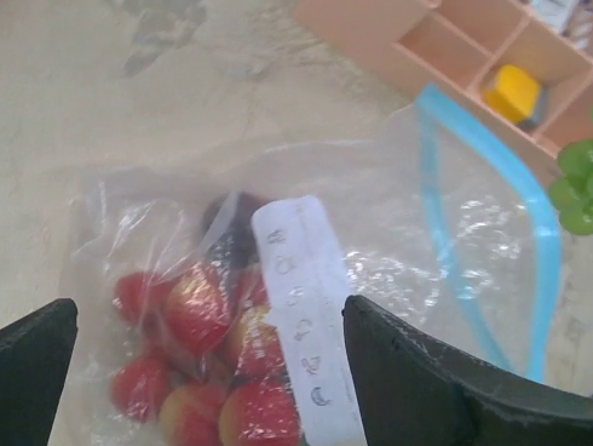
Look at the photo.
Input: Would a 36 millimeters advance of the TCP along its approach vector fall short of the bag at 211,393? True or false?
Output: False
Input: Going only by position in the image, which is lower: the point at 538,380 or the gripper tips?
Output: The point at 538,380
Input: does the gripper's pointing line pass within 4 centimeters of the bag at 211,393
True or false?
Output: False
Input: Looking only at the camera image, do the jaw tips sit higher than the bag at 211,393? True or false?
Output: True
